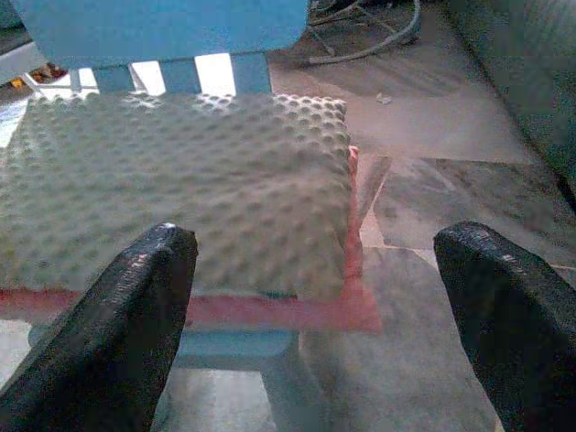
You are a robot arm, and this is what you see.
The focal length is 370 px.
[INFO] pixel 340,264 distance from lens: 27 cm
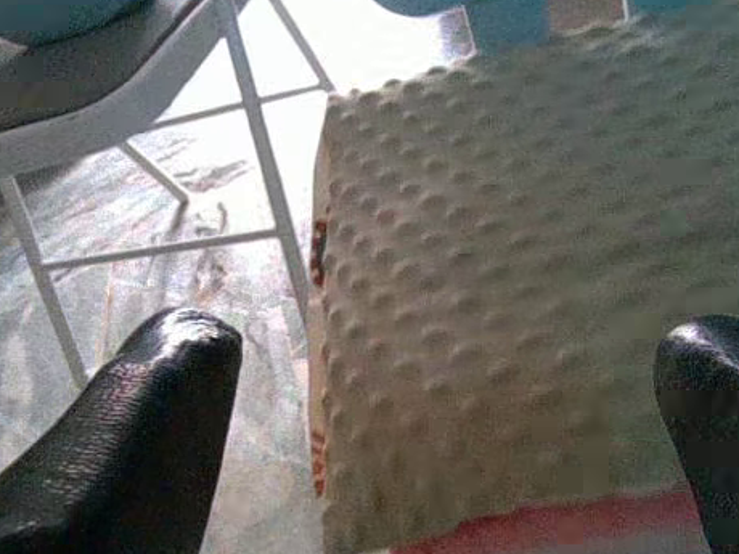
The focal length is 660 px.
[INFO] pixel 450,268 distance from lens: 27 cm
